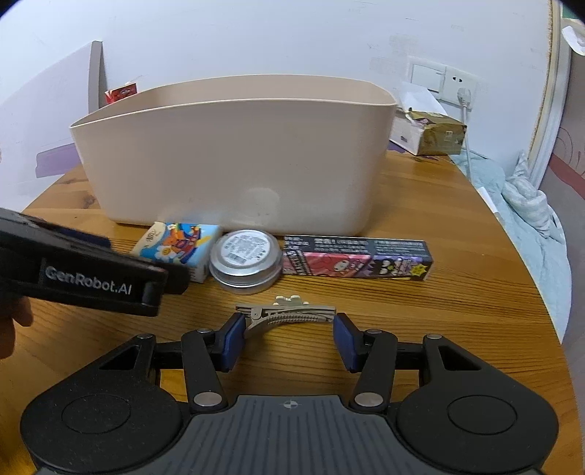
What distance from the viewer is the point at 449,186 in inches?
12.78

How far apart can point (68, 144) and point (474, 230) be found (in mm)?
955

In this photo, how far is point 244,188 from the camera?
0.576 feet

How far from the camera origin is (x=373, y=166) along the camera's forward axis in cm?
16.2

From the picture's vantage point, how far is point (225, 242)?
196mm

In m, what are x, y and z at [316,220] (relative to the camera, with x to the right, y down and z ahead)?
(0.019, -0.026, 0.192)

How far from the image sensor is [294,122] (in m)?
0.14

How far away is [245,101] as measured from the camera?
0.13m

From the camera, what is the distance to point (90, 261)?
0.08 metres

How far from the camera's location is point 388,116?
0.14 meters

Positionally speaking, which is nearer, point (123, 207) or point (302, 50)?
point (123, 207)

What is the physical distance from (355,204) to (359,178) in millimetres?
22

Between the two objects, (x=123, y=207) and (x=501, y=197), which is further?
(x=501, y=197)

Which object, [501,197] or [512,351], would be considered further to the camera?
[501,197]

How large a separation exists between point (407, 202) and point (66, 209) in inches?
17.73

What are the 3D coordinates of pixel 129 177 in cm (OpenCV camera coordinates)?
(-12.3, -6.2, 17.8)

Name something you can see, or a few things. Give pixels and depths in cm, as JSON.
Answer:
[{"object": "metal hair clip", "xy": [289, 316], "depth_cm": 16.0}, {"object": "wall socket", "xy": [457, 85], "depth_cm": 43.5}, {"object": "round wooden table", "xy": [438, 292], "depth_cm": 18.8}, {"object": "long dark cartoon box", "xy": [357, 258], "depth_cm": 18.3}, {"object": "beige plastic bin", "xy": [234, 160], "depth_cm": 16.0}, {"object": "blue cartoon tissue pack", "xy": [179, 246], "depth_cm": 19.1}]

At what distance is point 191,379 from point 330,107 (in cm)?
14.1
